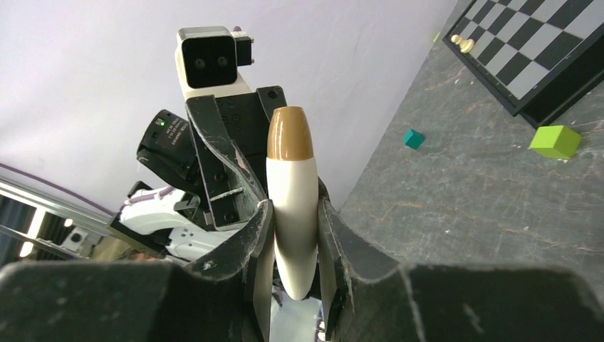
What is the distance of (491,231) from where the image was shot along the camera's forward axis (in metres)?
0.34

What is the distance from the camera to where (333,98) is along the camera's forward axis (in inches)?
31.34

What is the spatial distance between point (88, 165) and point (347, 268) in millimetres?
891

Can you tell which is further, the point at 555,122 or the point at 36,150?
the point at 36,150

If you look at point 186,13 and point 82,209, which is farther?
point 82,209

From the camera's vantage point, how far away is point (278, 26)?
741 mm

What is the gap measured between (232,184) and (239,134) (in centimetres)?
4.2

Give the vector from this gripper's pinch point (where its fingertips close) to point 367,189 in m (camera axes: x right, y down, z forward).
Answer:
(0.152, 0.023, 0.538)

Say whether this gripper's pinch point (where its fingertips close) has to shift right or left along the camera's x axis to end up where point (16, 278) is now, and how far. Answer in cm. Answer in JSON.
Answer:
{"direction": "left", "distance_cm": 2.9}

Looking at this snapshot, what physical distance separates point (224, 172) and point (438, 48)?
0.63 meters

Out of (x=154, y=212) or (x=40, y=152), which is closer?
(x=154, y=212)

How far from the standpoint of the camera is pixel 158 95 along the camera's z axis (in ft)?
2.42

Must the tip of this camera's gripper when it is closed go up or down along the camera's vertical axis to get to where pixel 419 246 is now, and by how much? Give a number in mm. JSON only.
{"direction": "down", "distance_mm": 90}

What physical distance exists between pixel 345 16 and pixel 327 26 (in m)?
0.05

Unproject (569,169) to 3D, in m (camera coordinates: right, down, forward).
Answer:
(0.254, -0.002, 0.288)

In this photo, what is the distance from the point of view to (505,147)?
14.68 inches

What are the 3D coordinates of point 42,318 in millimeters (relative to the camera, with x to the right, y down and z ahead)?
(-26, 15, 30)

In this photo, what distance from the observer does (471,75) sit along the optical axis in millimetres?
508

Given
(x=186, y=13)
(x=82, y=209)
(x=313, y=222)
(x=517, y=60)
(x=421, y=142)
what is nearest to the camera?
(x=313, y=222)

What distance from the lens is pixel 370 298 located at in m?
0.05

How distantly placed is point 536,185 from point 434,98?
316 millimetres

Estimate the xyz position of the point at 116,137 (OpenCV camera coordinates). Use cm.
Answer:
(-45.6, -8.5, 75.8)

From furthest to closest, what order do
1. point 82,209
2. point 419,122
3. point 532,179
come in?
point 82,209, point 419,122, point 532,179

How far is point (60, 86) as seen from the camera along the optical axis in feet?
2.36

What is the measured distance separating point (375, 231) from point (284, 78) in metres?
0.44

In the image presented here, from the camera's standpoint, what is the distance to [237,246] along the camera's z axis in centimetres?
8.8

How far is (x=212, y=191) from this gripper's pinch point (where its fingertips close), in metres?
0.10
